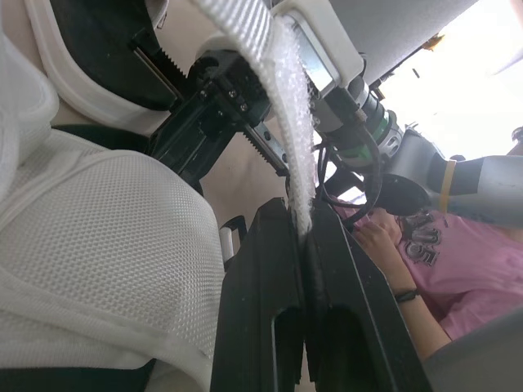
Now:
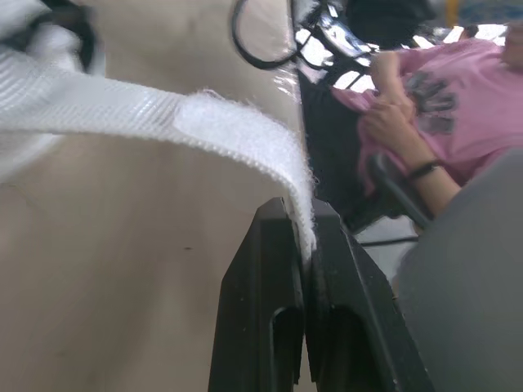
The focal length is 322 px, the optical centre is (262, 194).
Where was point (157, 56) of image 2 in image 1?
[225, 195]
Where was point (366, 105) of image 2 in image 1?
[360, 222]
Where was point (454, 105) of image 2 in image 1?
[437, 241]
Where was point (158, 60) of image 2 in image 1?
[226, 198]
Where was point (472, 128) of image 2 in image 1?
[451, 265]
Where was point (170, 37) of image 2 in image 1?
[234, 176]
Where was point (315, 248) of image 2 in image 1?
on the gripper
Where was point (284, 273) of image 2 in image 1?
on the gripper
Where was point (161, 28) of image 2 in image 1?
[229, 169]
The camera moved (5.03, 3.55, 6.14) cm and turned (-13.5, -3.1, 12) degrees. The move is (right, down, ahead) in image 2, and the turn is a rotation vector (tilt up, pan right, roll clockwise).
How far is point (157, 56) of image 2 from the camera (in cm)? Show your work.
In image 1: (225, 195)
Lens distortion: small
With the camera's turn undone = (225, 195) rotated by (13.5, 3.1, -12) degrees = (235, 125)
Parallax in x = 235 - 157 = 78 px
Pixels from centre = 235 - 262 = -27 px
Depth = (focal length * move right - pixels from centre * move ahead) / parallax = (322 * 5.03 - (-27) * 6.14) / 78 = (1619.66 - (-165.78)) / 78 = 1785.44 / 78 = 22.9 cm
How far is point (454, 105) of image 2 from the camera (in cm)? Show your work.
In image 1: (437, 241)
Lens distortion: small
With the camera's turn undone = (437, 241) rotated by (13.5, 3.1, -12) degrees = (460, 125)
Parallax in y = 125 - 105 = 20 px
Pixels from centre = 125 - 194 = -69 px
Depth = (focal length * move down - pixels from centre * move ahead) / parallax = (322 * 3.55 - (-69) * 6.14) / 20 = (1143.1 - (-423.66)) / 20 = 1566.76 / 20 = 78.3 cm
